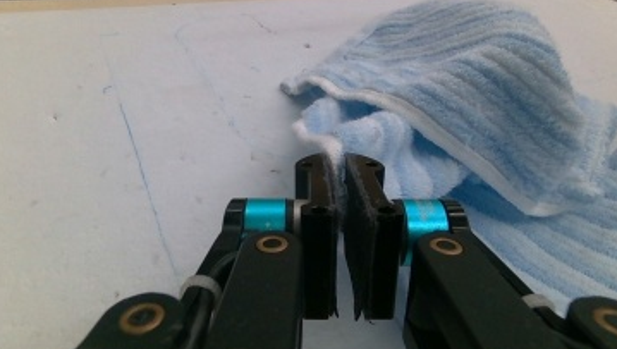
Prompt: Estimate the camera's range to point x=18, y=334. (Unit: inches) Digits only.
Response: 4.7

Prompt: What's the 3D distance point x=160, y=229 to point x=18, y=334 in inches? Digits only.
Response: 2.3

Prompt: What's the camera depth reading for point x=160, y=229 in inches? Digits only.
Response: 6.2

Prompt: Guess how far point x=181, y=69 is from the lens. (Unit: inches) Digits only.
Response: 9.6

